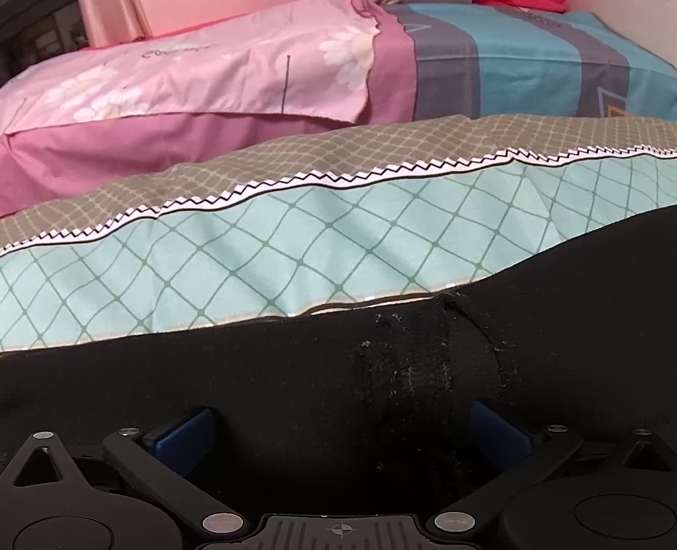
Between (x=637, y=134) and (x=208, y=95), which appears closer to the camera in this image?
(x=637, y=134)

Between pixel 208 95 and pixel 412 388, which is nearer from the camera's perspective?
pixel 412 388

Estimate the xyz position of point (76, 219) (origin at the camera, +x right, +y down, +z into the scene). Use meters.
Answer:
(-0.188, -0.044, 0.238)

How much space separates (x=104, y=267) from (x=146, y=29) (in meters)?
1.25

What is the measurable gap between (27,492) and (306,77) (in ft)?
2.20

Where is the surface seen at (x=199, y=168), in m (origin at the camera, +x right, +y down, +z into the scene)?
(-0.098, -0.077, 0.262)

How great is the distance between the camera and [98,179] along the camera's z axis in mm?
624

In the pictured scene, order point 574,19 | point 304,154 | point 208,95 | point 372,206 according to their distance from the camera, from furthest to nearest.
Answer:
point 574,19 > point 208,95 > point 304,154 > point 372,206

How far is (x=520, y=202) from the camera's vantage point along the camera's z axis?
0.21 metres

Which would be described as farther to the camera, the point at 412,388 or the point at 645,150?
the point at 645,150

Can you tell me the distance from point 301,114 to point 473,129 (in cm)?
44.2

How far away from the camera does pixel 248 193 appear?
9.07 inches

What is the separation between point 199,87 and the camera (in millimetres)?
590

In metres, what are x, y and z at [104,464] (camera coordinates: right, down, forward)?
(-0.059, 0.046, 0.078)

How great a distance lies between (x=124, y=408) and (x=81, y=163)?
2.177 ft

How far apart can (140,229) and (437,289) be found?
0.17 metres

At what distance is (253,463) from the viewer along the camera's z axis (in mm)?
123

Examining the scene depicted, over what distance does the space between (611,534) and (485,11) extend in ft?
3.53

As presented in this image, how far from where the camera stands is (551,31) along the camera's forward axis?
69.1cm

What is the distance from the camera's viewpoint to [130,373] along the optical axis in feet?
0.47

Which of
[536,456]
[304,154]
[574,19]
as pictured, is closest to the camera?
[536,456]

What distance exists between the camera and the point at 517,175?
22.6 cm

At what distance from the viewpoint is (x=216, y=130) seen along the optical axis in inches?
24.73
